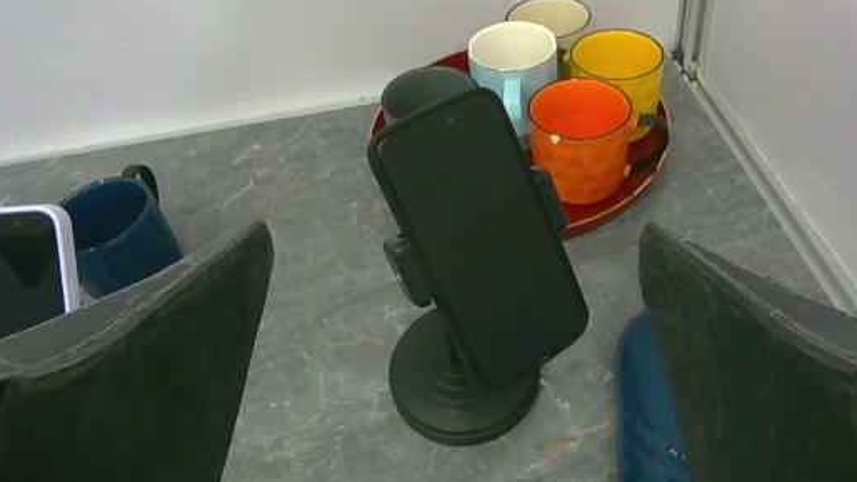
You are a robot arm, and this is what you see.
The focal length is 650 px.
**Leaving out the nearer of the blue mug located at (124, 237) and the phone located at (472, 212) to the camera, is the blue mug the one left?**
yes

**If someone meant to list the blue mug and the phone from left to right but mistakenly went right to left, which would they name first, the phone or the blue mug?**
the phone

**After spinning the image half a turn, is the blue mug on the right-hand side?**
yes

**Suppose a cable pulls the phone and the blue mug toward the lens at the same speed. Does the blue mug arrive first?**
no

